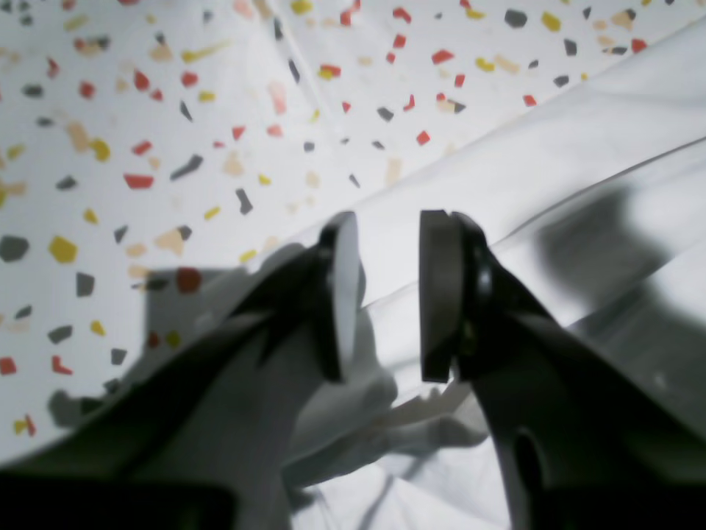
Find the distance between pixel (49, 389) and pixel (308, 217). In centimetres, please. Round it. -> 15 cm
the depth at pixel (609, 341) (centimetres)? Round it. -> 20 cm
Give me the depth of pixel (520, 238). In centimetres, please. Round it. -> 21 cm
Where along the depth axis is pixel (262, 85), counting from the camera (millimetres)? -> 232 mm
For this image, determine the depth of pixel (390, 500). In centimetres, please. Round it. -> 19 cm
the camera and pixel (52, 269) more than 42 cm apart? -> no
